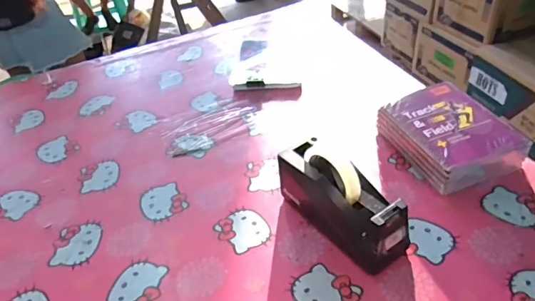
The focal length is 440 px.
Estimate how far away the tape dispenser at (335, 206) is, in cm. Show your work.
Edge pixels: (286, 149), (405, 253)
Actual size ≈ 22.5 cm
Size in the image = √((405 − 286)² + (253 − 149)²) = 158 px
Distance = focal length × actual size / size in the image = 440 × 22.5 / 158 = 62.7 cm
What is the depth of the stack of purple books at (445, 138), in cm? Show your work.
Edge pixels: (377, 114), (531, 144)
Actual size ≈ 26.7 cm
Size in the image = √((531 − 377)² + (144 − 114)²) = 157 px
Distance = focal length × actual size / size in the image = 440 × 26.7 / 157 = 74.8 cm
